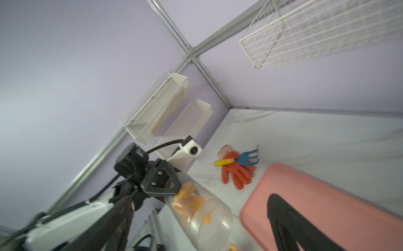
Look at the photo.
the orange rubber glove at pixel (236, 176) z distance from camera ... 551 millimeters
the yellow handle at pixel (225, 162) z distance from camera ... 620 millimeters
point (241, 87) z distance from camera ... 718 millimeters
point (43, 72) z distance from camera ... 521 millimeters
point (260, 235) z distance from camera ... 396 millimeters
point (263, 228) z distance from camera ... 398 millimeters
